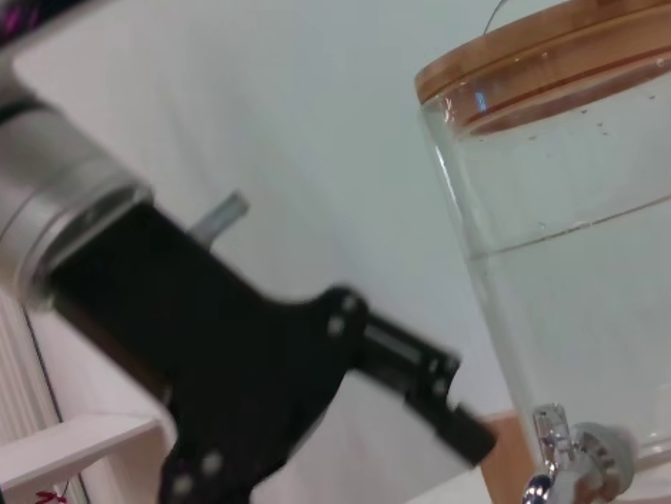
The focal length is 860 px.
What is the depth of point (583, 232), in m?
0.372
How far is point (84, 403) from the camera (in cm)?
152.7
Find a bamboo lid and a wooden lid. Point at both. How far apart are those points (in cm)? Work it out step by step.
Bamboo lid: at (600, 40), depth ≈ 35.3 cm
Wooden lid: at (603, 10), depth ≈ 35.1 cm
Difference in the image plane ≈ 1.2 cm
Depth difference = 35.3 − 35.1 = 0.2 cm
Straight-line distance = √(difference in the image plane² + depth difference²) = √(1.2² + 0.2²) = 1.2 cm
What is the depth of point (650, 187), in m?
0.366
